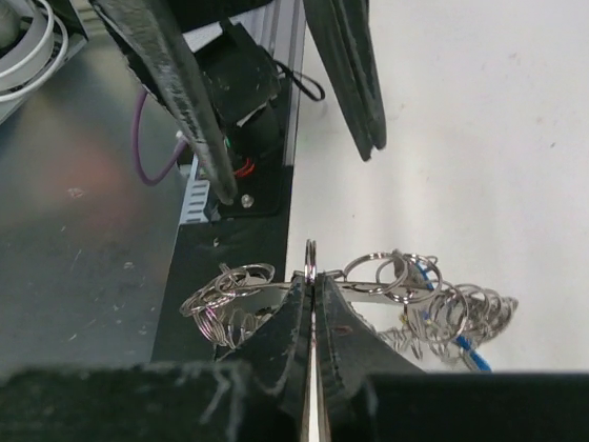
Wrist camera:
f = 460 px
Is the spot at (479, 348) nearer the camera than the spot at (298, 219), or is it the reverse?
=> The spot at (479, 348) is in front.
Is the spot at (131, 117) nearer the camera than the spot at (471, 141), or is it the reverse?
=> The spot at (471, 141) is in front.
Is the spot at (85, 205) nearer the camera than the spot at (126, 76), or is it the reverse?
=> The spot at (85, 205) is in front.
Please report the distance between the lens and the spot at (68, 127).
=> The depth is 64.1 centimeters.
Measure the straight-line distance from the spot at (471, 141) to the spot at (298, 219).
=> The distance is about 20.2 centimeters.
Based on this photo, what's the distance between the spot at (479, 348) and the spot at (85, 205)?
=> About 46.8 centimeters apart.
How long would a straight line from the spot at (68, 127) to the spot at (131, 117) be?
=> Best guess: 9.5 centimeters.
